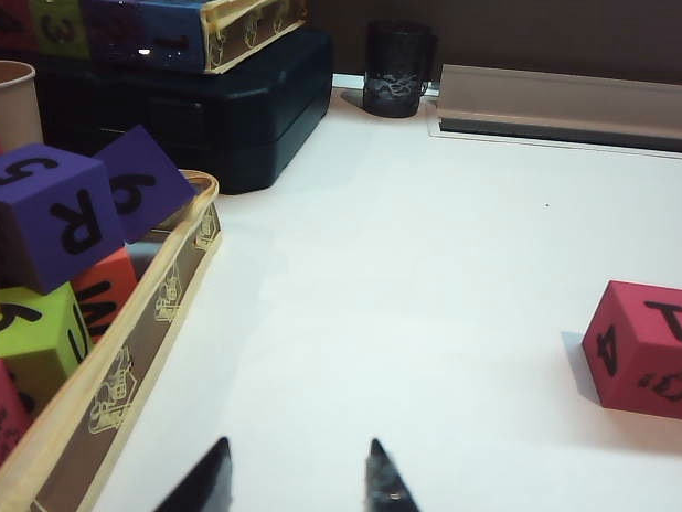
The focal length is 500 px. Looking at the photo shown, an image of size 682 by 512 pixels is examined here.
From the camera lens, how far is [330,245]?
389 mm

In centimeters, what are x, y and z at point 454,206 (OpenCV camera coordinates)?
(10.2, -4.4, 45.1)

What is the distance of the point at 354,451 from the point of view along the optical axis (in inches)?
9.52

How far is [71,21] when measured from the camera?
0.416 m

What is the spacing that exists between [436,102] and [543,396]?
51.3 cm

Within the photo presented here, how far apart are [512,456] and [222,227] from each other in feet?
0.875

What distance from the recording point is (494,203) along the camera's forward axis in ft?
1.507

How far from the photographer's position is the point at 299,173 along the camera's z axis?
0.492 meters

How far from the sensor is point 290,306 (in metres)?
0.328

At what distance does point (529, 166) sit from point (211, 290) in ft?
1.207

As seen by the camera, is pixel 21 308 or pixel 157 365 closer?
pixel 21 308

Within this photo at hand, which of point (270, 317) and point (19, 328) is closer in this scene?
point (19, 328)

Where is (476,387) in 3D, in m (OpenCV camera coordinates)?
(0.075, 0.073, 0.278)

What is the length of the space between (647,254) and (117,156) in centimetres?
39.4

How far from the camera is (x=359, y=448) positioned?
24.3 cm

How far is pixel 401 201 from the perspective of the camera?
17.89 inches

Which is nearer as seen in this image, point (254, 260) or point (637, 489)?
point (637, 489)
